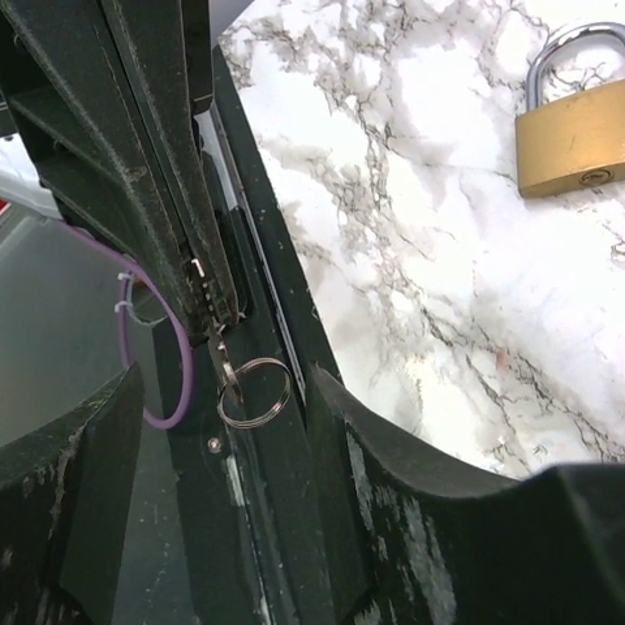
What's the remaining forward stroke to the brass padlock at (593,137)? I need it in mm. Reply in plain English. The approach-axis offset between the TCP and the brass padlock at (593,137) is 155 mm.
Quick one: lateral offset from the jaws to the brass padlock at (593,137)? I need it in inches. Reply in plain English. In the left-right direction, the brass padlock at (593,137) is displaced from the claw by 7.4 in right.
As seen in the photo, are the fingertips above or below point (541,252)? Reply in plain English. The fingertips appear below point (541,252) in the photo.
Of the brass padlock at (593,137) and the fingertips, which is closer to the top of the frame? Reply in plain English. The brass padlock at (593,137) is nearer the top of the frame than the fingertips.
